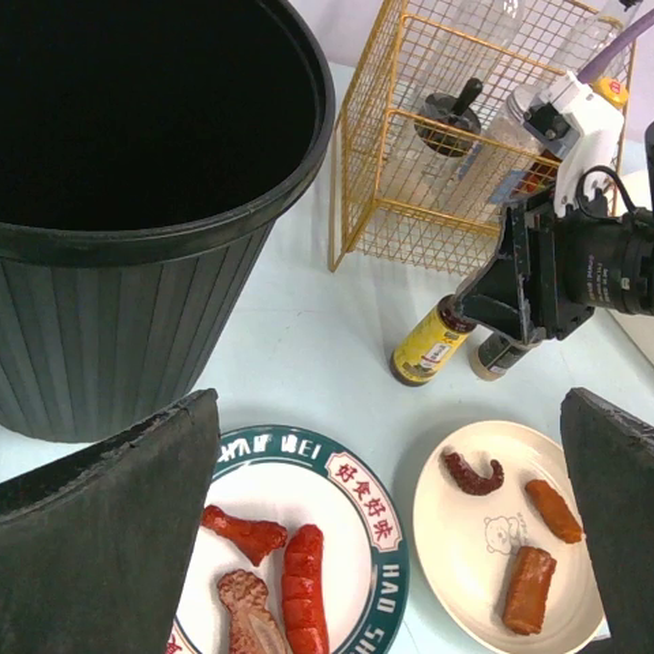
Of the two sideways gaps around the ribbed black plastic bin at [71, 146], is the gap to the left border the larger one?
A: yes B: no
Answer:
B
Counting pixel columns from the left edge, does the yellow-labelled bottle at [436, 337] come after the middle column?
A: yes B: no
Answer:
A
